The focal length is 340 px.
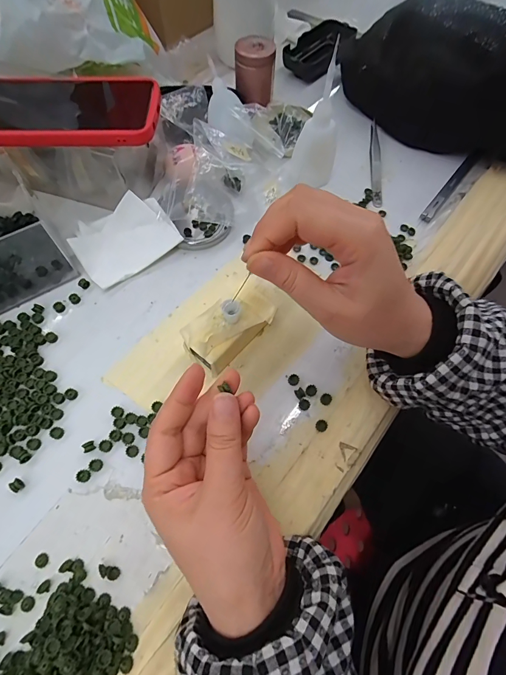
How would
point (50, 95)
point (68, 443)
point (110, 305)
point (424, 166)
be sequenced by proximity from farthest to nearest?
point (424, 166) > point (50, 95) > point (110, 305) > point (68, 443)

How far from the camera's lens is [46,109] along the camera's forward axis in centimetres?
35.3

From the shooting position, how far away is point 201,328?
0.857 feet

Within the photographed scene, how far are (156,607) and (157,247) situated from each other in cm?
28.0

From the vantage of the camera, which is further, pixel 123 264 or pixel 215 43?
pixel 215 43

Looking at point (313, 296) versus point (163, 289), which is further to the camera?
point (163, 289)

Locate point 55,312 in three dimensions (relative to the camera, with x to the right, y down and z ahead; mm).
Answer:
(-176, -22, 303)

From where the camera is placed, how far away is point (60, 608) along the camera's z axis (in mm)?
208

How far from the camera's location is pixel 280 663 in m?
0.158

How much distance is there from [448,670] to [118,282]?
1.142ft

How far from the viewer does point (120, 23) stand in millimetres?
351

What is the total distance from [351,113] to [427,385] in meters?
0.369

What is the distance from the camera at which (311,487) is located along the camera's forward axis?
9.76 inches

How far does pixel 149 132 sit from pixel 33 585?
13.45 inches

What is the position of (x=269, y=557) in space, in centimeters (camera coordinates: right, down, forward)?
(0.9, 12.1, 18.7)

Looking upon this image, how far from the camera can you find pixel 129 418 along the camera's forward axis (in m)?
0.264

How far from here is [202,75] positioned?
1.428ft

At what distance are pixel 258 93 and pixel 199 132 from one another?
0.131 m

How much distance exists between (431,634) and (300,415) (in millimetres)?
153

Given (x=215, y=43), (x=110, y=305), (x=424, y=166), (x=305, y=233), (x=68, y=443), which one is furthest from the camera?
(x=215, y=43)

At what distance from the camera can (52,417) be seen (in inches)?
10.37

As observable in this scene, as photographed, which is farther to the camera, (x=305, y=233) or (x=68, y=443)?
(x=68, y=443)

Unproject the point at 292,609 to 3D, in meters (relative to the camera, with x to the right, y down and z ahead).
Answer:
(0.022, 0.147, 0.184)
